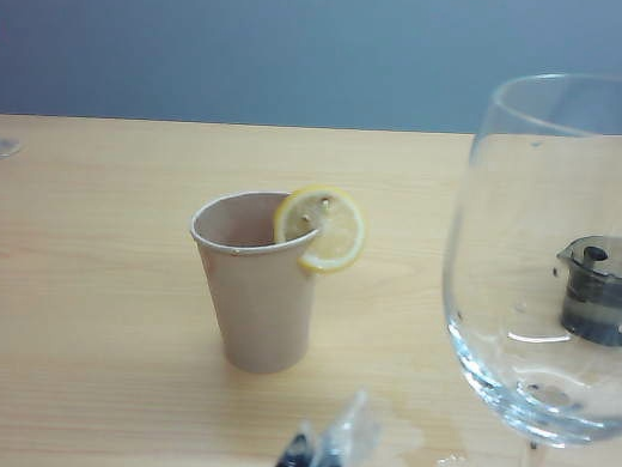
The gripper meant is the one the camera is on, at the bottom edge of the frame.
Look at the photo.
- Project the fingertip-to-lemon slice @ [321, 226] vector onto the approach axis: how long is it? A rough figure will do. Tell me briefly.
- 198 millimetres or so.
